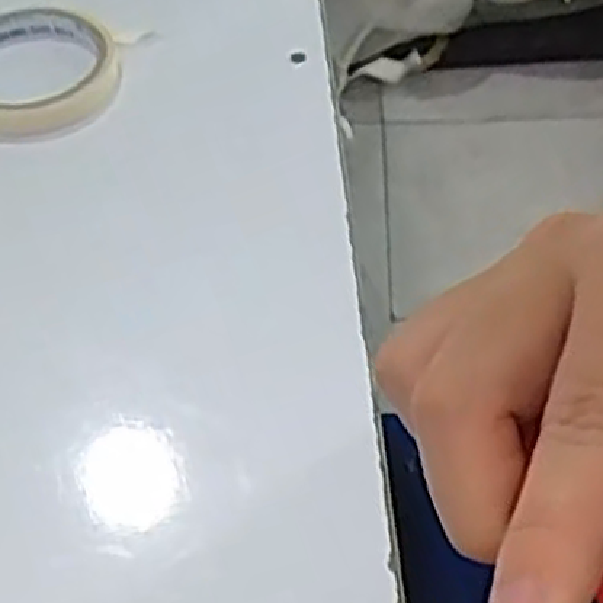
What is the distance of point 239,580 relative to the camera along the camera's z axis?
626mm

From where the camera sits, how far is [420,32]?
1.692 m

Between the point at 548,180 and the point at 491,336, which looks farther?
the point at 548,180

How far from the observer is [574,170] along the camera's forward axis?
1681mm

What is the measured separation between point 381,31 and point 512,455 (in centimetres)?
154.8

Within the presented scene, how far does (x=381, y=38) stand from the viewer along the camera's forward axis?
169.3cm

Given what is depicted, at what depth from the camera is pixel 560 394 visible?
7.53 inches

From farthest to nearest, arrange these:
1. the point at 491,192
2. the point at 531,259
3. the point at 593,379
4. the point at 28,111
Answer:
the point at 491,192 > the point at 28,111 > the point at 531,259 > the point at 593,379

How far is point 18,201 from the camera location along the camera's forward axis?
55.6 centimetres

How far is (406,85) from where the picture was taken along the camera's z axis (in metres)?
1.709

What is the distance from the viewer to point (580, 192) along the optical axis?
65.42 inches

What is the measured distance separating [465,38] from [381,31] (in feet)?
0.437

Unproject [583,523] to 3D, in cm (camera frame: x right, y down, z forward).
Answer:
(4.5, 3.6, 17.4)

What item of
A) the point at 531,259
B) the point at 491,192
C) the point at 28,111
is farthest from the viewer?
the point at 491,192

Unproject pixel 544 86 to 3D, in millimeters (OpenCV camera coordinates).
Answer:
(376, -333, 1726)

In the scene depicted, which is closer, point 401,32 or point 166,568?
point 166,568

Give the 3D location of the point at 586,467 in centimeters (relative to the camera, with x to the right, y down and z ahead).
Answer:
(4.7, 2.8, 17.9)

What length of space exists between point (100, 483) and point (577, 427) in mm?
470

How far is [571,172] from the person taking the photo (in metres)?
1.682

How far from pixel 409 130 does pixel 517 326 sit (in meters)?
1.518

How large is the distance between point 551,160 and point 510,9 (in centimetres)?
23.7

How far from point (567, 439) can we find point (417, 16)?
5.151 ft

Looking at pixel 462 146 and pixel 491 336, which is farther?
pixel 462 146
